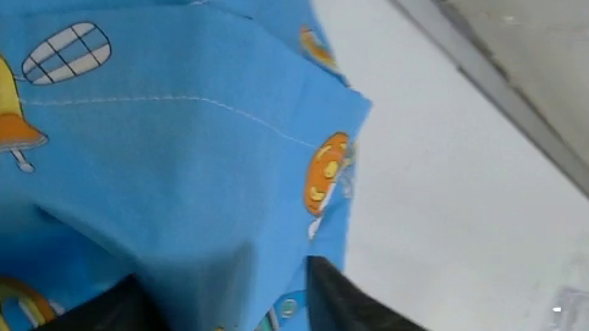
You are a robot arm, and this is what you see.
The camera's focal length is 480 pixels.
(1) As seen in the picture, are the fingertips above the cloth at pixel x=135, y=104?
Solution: No.
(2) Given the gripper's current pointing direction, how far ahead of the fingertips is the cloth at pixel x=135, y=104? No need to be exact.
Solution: 3 centimetres or so.
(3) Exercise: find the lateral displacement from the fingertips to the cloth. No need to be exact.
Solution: Best guess: 3 centimetres left.
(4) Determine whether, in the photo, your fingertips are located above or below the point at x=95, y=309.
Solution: The fingertips appear above the point at x=95, y=309 in the photo.
